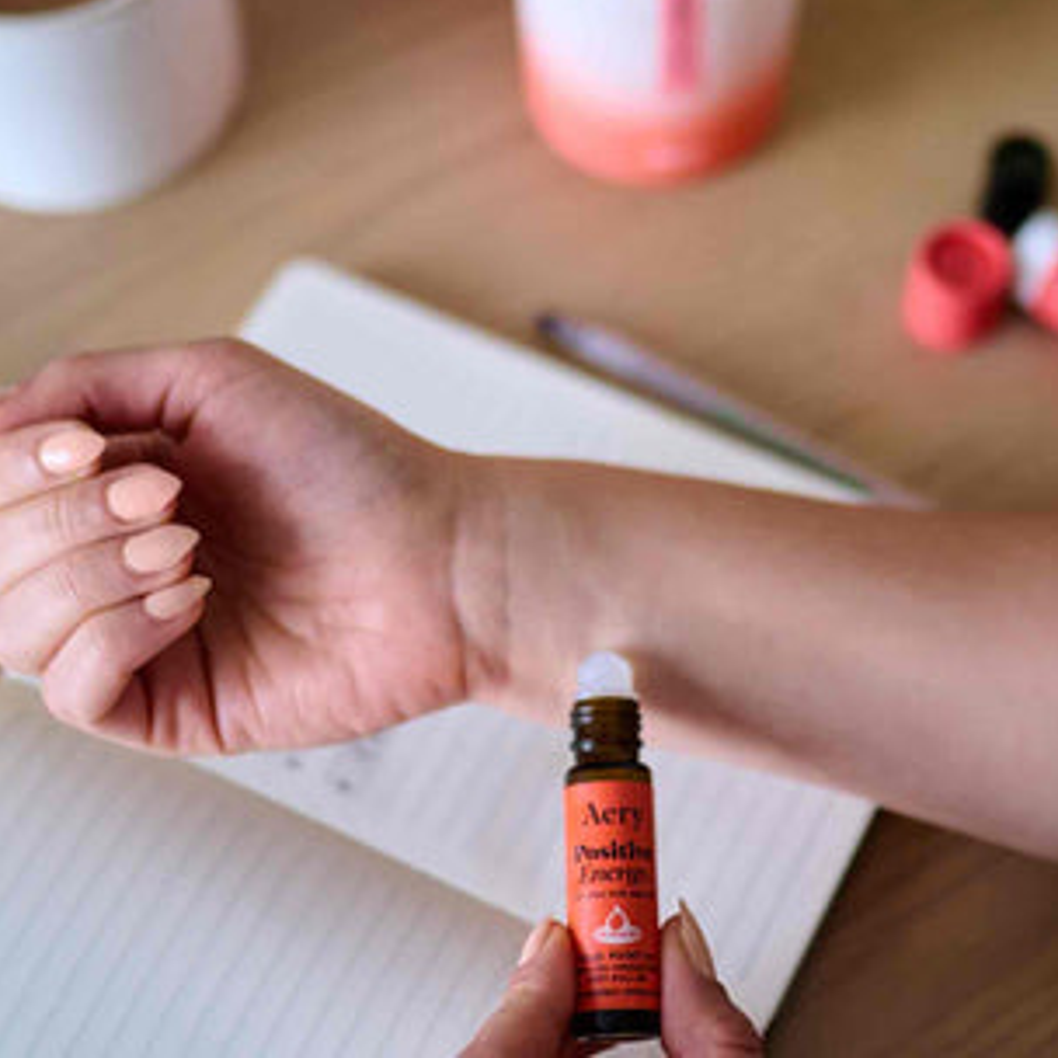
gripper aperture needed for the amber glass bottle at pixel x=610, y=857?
about 0.018 m
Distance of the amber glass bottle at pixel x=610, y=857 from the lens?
about 0.571 m
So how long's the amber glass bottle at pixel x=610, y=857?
about 0.078 m
